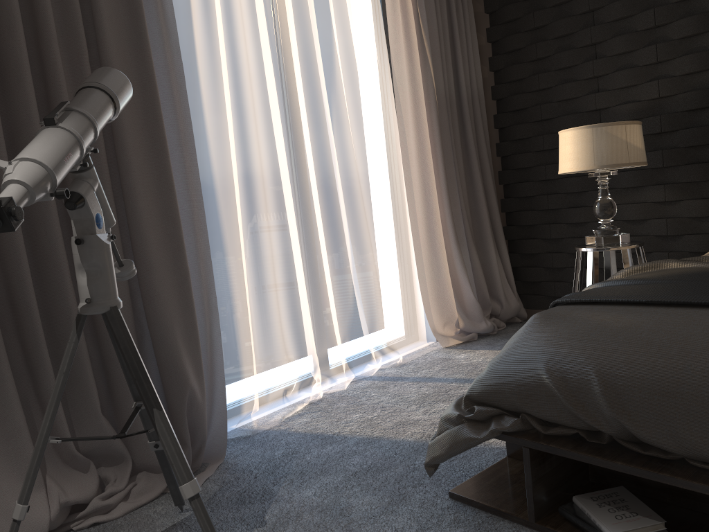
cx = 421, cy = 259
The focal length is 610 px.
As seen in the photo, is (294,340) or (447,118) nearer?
(294,340)

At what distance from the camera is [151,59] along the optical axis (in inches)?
89.4

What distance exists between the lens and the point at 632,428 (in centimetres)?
147

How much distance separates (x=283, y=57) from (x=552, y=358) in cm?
204

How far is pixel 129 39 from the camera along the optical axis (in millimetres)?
2249

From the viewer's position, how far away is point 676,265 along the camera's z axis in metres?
2.10

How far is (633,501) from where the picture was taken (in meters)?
1.64

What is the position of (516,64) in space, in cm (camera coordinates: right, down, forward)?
(66, -134, 417)

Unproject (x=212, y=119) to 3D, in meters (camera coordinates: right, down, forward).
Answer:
(-0.90, -0.60, 2.62)

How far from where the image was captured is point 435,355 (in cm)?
371

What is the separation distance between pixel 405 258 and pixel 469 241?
0.55 meters

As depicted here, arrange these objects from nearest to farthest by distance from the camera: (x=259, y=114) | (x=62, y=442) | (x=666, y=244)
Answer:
(x=62, y=442), (x=259, y=114), (x=666, y=244)

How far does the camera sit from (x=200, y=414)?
226cm

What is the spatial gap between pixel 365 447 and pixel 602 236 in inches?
66.7

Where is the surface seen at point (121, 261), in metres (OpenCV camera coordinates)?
(-0.85, 0.00, 1.72)

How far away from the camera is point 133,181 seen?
218 cm

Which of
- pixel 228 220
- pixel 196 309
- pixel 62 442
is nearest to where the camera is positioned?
pixel 62 442

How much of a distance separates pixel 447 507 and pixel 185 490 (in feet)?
2.56

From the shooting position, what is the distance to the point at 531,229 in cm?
428

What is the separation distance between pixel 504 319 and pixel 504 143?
4.06ft

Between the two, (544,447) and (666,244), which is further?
(666,244)

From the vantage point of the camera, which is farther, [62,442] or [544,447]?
[62,442]

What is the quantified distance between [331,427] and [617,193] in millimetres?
2263
